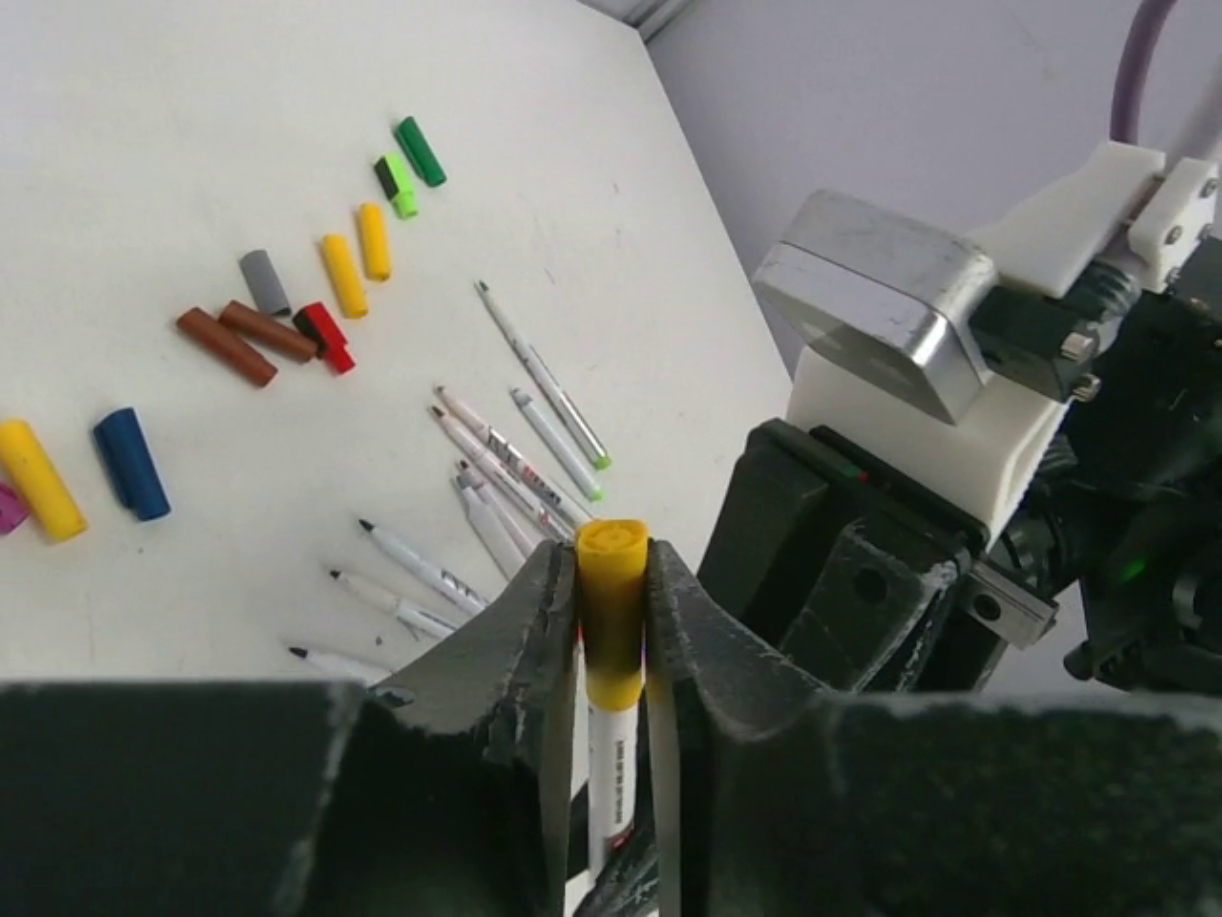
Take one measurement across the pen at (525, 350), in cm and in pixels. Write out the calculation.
Actual size: about 13.5 cm
Opposite edges: (478, 281), (606, 467)
Size in pixels = sqrt((606 - 478)^2 + (467 - 281)^2) = 226 px
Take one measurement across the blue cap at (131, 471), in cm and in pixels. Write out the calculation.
Actual size: about 4.1 cm
Opposite edges: (110, 415), (150, 521)
Size in pixels = sqrt((150 - 110)^2 + (521 - 415)^2) = 113 px
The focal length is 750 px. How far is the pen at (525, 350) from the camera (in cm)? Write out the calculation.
Distance = focal length * actual size / size in pixels = 750 * 13.5 / 226 = 44.8 cm
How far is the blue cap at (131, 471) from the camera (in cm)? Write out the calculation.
Distance = focal length * actual size / size in pixels = 750 * 4.1 / 113 = 27.2 cm
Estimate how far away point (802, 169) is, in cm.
72.4
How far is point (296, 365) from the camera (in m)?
0.343
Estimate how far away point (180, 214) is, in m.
0.327
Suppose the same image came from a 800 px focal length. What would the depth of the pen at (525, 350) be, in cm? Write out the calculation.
Distance = focal length * actual size / size in pixels = 800 * 13.5 / 226 = 47.8 cm
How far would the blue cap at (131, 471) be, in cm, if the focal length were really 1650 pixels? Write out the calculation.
Distance = focal length * actual size / size in pixels = 1650 * 4.1 / 113 = 59.9 cm
